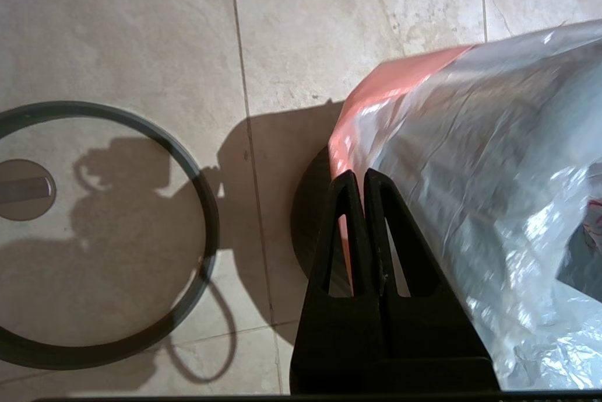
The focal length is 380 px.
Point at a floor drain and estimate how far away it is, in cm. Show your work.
Pixel: (19, 192)
Edge pixels: (19, 159), (19, 220)
Size in the image = 220 - 159 = 61 px
Physical size ~ 5.7 cm
Depth = focal length * physical size / size in the image = 380 * 5.7 / 61 = 35.5 cm
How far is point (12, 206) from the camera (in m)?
0.354
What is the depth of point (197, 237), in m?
0.400
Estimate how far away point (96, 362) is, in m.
0.377
